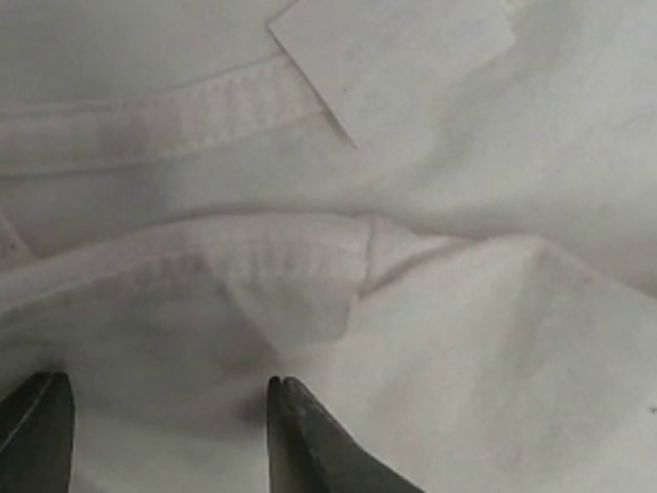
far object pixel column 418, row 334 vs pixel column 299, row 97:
pixel column 418, row 334
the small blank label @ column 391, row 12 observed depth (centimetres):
14
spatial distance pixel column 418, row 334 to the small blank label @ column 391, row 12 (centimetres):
6
